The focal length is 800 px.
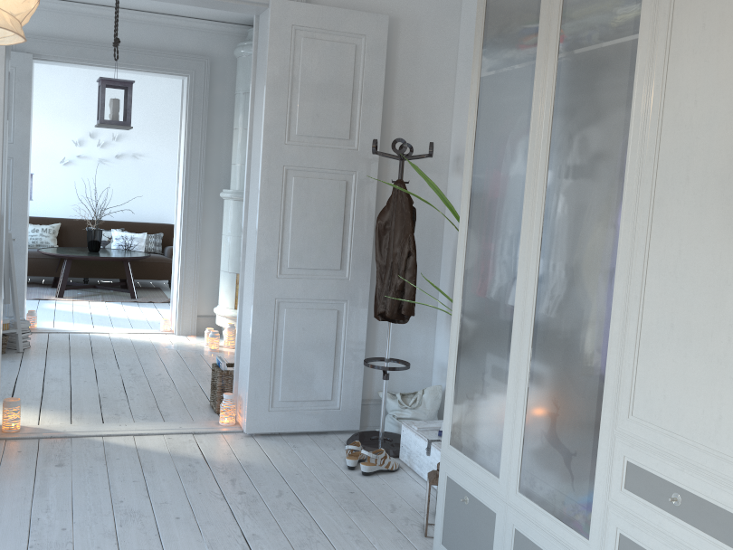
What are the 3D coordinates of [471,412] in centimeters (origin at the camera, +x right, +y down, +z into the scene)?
(68, 88, 520)

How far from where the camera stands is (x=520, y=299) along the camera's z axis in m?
2.56

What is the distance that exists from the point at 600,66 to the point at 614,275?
4.26ft

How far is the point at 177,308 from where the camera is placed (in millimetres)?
7216

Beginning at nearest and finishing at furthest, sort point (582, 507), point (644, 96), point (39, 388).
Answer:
point (644, 96) < point (582, 507) < point (39, 388)

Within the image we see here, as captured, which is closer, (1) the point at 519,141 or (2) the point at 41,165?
(1) the point at 519,141

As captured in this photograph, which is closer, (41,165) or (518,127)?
(518,127)

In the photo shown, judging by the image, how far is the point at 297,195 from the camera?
170 inches

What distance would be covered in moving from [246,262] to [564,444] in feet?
6.58

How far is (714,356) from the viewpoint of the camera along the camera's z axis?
5.96ft

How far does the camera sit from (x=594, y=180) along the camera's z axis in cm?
451

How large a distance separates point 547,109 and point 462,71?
224 centimetres

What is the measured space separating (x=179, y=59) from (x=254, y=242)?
3.28 metres

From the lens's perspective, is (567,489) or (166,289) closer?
(567,489)

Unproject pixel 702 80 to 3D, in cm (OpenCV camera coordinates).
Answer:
(77, -45, 187)

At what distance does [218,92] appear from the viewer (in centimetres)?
717

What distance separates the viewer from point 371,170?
175 inches

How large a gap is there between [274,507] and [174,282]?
169 inches

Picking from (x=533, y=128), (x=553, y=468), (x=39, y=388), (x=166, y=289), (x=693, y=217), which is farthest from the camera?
(x=166, y=289)

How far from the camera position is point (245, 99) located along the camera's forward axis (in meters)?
6.82

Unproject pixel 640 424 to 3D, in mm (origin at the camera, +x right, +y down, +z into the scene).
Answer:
(681, 373, 2027)

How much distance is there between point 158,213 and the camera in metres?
11.0

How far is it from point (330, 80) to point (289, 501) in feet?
7.23
